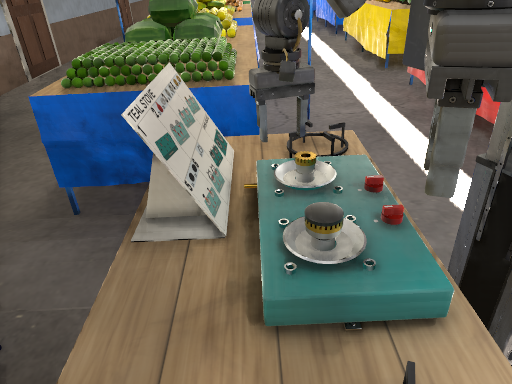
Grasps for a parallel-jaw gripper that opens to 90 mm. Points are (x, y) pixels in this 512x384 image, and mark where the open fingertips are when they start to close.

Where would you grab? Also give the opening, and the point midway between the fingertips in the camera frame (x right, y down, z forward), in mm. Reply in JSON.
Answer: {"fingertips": [[362, 279], [375, 253]], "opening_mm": 65, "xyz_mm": [169, 110, 563]}

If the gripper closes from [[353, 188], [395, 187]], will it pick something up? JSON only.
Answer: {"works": true}

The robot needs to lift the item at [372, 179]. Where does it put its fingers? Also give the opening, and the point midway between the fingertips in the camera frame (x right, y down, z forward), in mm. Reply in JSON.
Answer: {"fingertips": [[358, 187], [389, 188]], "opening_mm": 60, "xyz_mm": [233, -8, 750]}

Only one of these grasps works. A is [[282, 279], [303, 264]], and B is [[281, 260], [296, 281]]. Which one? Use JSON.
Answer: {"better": "B", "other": "blocked"}

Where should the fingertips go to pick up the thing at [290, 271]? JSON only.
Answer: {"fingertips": [[275, 262], [305, 279]]}

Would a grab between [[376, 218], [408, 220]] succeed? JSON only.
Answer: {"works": true}

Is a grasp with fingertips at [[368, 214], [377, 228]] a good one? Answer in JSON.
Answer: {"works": false, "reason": "misses"}

